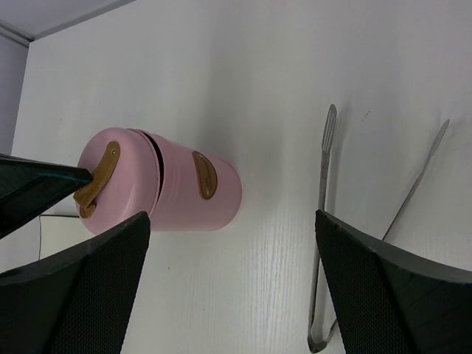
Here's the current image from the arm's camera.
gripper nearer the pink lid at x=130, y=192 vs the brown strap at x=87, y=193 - the pink lid
